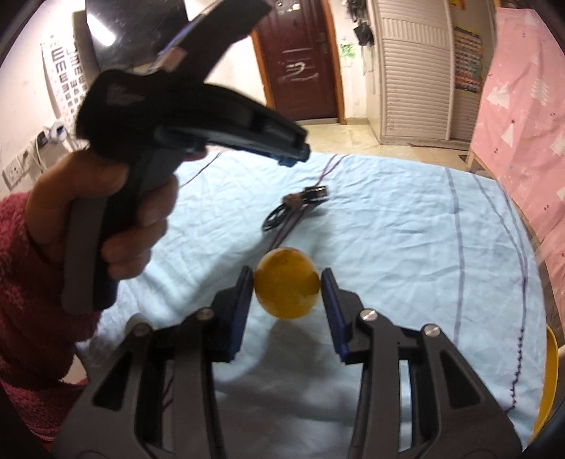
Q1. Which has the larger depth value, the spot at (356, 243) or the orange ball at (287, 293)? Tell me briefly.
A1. It would be the spot at (356, 243).

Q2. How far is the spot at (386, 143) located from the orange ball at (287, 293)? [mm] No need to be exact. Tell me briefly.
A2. I get 2125 mm.

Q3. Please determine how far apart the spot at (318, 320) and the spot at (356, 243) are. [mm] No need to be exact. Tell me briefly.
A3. 76 mm

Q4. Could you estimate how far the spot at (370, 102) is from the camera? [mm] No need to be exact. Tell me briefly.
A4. Roughly 1902 mm from the viewpoint.

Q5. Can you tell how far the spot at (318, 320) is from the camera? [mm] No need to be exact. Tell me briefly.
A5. It's 138 mm away.

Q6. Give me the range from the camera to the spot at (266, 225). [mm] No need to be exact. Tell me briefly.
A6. Depth: 213 mm.

